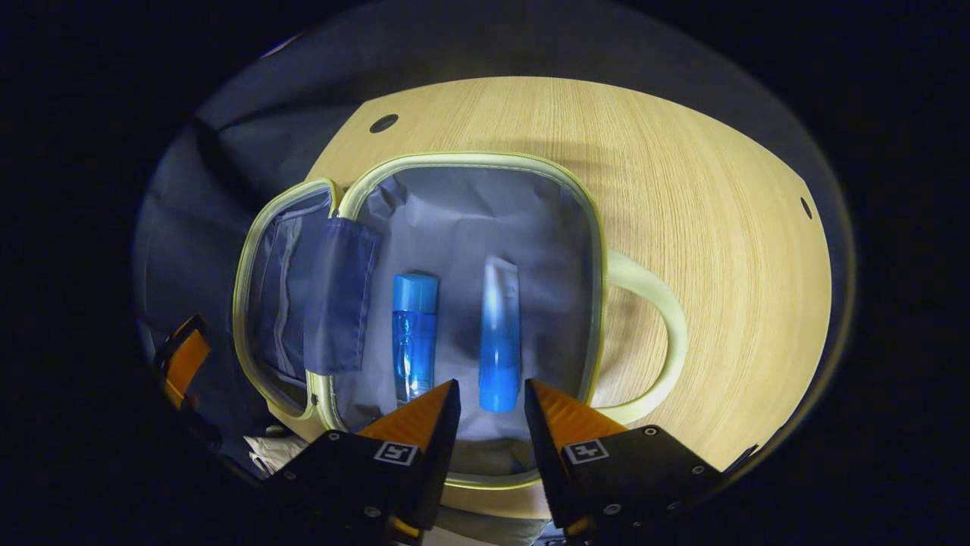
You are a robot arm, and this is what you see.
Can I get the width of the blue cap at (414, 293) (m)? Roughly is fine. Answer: 0.04 m.
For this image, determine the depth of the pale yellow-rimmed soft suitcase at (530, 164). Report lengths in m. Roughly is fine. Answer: 0.16 m.
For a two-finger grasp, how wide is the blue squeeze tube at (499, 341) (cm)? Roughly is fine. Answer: 3 cm.
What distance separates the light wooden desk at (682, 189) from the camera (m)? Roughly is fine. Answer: 0.19 m.
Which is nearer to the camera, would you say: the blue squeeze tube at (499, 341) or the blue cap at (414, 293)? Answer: The blue squeeze tube.
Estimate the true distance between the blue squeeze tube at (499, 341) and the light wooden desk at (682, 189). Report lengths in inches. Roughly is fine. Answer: 11 in.
